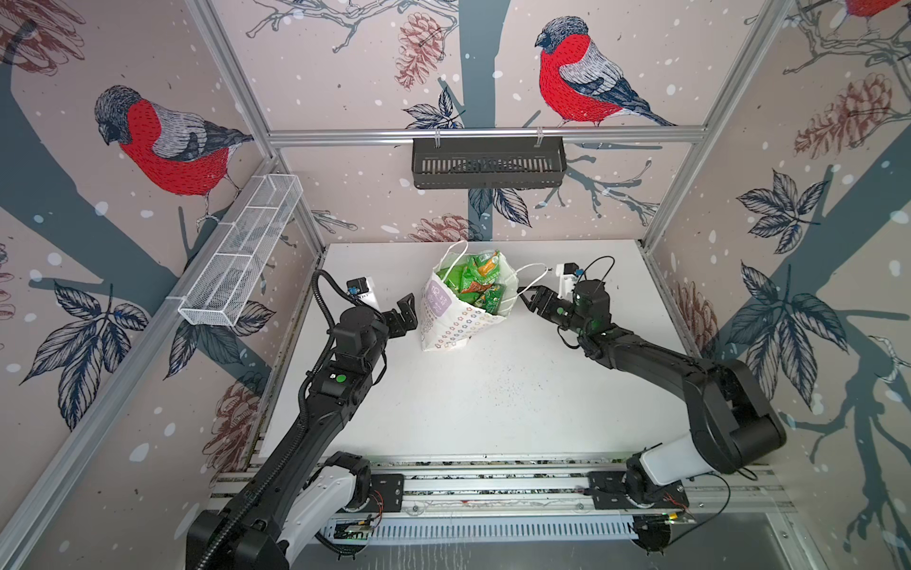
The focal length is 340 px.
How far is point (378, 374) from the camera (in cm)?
66.1
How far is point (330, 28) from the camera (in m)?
0.777
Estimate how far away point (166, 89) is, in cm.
66.7
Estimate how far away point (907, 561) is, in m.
0.537
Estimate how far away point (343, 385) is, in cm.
55.7
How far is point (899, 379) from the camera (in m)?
0.528
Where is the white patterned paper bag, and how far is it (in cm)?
(463, 292), 87.0 cm
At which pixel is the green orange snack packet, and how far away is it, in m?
(484, 270), 0.884 m
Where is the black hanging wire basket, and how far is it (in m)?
(461, 163), 1.076 m
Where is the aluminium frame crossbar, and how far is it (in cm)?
(280, 136), 93.5 cm
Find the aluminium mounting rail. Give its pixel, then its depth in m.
(228, 489), 0.771 m
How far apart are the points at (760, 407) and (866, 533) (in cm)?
41.6
